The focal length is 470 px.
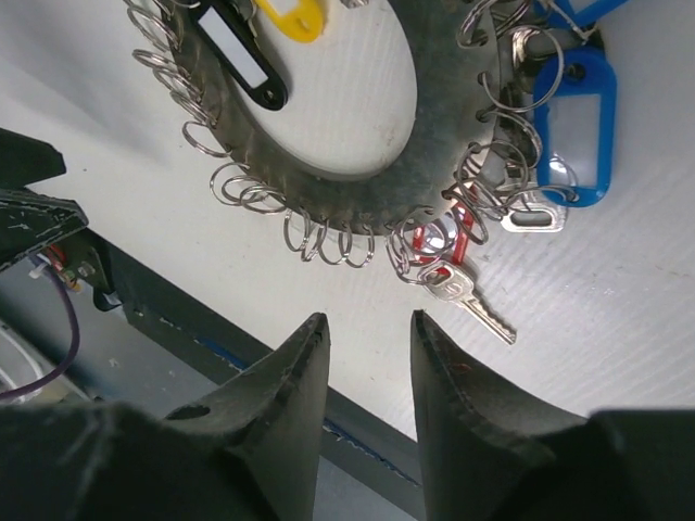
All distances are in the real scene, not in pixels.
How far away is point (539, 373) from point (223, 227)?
18.1 centimetres

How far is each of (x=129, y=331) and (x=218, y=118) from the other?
13.28 inches

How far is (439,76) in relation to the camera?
0.141m

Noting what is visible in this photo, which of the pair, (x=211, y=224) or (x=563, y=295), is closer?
(x=563, y=295)

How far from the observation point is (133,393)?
24.83 inches

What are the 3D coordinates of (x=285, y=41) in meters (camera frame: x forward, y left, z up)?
(0.169, 0.022, 0.078)

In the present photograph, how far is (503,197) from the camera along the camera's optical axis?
161mm

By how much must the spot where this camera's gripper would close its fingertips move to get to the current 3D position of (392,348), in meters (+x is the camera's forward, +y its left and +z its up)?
(0.105, -0.018, -0.029)

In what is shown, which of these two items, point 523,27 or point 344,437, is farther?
point 344,437

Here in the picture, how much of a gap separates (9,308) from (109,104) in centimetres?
56.9

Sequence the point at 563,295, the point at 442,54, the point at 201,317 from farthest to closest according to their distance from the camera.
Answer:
the point at 201,317 → the point at 563,295 → the point at 442,54

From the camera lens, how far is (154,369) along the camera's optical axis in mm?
512

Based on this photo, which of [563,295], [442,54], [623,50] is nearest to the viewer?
[623,50]

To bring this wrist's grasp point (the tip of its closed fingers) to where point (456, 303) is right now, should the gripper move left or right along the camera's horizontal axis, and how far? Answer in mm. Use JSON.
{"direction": "right", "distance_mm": 41}

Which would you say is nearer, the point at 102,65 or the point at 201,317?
the point at 102,65

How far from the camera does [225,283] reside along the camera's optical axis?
0.307 m

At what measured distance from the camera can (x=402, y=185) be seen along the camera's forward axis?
6.95 inches

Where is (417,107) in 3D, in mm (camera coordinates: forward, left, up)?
(152, -23, 50)

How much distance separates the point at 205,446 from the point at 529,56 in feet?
0.427

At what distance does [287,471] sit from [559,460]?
47 mm

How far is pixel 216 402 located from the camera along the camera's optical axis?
79 millimetres

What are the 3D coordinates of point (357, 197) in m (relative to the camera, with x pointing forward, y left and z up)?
(0.192, -0.004, 0.026)

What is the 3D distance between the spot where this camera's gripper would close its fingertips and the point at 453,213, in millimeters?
55

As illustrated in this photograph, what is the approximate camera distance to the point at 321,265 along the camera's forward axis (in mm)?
240

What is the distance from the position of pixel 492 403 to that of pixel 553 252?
0.345 ft

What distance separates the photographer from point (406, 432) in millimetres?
305

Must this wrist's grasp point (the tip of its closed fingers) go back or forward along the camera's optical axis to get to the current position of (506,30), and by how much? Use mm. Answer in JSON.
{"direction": "back", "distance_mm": 22}
